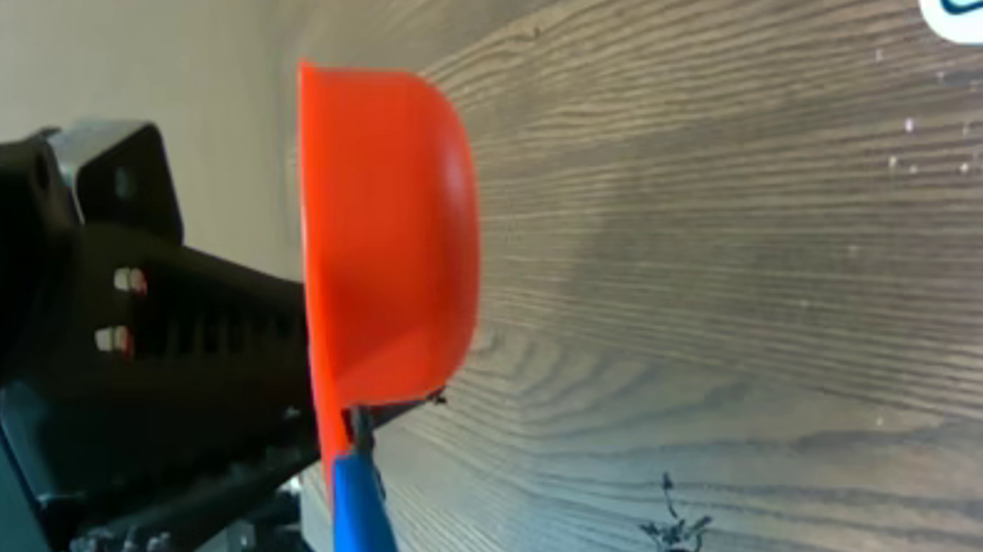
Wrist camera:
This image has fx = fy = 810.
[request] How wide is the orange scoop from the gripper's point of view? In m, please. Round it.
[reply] 0.03
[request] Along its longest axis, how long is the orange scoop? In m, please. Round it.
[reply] 0.06
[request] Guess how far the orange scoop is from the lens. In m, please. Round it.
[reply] 0.13
